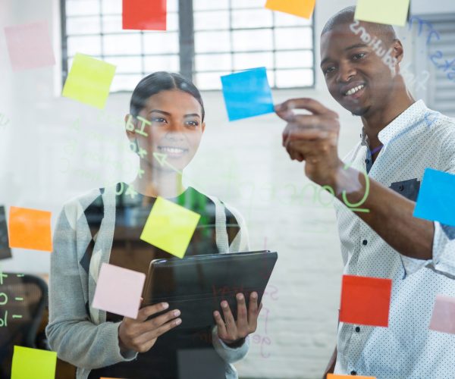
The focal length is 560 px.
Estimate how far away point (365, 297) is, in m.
1.168
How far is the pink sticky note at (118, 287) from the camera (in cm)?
121.8
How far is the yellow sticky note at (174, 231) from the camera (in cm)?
121.3
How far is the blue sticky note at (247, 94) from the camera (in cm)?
118.2
